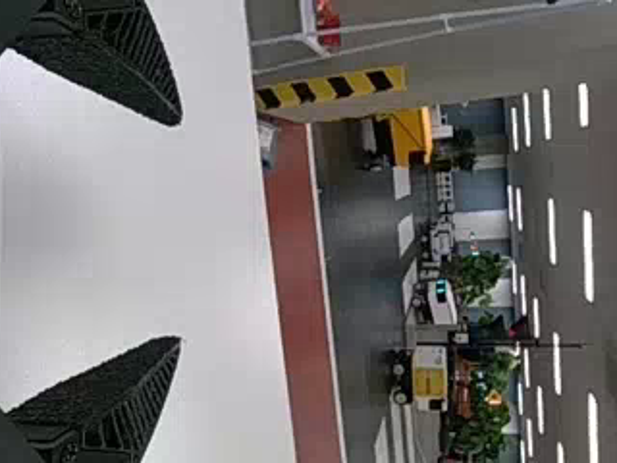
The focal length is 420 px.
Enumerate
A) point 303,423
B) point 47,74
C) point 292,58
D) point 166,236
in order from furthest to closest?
point 303,423 > point 292,58 > point 166,236 > point 47,74

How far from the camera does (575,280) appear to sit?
6.303 meters

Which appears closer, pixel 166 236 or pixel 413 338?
pixel 166 236

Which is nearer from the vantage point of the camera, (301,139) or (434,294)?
(301,139)

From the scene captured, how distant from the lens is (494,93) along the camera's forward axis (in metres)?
2.279

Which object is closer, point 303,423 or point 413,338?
point 303,423

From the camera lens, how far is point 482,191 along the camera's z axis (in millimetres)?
9241

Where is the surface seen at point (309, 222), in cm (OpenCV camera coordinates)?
(1.5, -6.3, 303.9)

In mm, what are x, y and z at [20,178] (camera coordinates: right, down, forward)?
(-146, -27, 226)

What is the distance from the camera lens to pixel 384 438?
15.433ft

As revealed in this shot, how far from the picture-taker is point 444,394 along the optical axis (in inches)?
195.66

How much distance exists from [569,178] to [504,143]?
3071 millimetres

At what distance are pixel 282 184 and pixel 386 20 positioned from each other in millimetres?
1131

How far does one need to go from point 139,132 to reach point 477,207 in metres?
9.848

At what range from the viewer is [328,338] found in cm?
328.1

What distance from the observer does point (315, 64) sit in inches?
77.58

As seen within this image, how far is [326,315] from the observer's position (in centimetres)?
327.9

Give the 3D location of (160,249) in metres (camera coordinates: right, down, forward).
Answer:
(-0.107, 0.013, 0.316)

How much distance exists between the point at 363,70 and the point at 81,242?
1.867 m

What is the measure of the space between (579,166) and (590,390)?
3241 millimetres

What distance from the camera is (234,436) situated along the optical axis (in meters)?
0.389

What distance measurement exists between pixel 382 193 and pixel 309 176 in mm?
2685

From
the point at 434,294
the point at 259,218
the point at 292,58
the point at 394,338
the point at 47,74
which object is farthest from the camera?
the point at 434,294
